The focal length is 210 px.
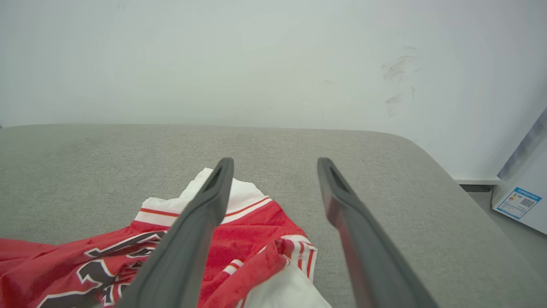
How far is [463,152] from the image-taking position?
0.71 metres

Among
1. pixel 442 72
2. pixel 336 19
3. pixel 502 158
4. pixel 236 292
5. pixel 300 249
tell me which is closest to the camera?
pixel 236 292

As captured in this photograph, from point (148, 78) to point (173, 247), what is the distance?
68.3 cm

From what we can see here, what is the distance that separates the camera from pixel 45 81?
62.0 centimetres

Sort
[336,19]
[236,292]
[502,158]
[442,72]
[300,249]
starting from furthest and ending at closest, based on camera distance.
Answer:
[502,158], [442,72], [336,19], [300,249], [236,292]

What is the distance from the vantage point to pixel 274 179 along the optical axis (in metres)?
0.32

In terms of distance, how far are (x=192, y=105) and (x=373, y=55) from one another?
1.767 feet

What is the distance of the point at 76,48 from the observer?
0.57 metres

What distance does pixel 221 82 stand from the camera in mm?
607

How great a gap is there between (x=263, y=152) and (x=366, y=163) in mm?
184

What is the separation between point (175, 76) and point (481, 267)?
73.1 cm

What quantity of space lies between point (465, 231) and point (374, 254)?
12.10 inches

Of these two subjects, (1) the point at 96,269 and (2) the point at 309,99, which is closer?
(1) the point at 96,269

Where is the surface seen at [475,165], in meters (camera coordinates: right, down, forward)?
(0.743, 0.053, 0.735)

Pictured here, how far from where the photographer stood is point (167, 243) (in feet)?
0.21

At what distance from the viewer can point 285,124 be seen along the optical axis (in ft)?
2.19

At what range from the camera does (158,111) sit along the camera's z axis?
2.162 ft

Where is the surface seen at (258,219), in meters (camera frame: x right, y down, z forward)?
(-0.017, 0.083, 0.254)

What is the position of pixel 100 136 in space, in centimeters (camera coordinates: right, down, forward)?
(-36.9, -3.2, 43.8)

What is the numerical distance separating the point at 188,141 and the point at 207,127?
81mm

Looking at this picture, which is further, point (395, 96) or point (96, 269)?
point (395, 96)

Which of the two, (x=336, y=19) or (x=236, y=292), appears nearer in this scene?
(x=236, y=292)

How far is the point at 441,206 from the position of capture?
0.29 m
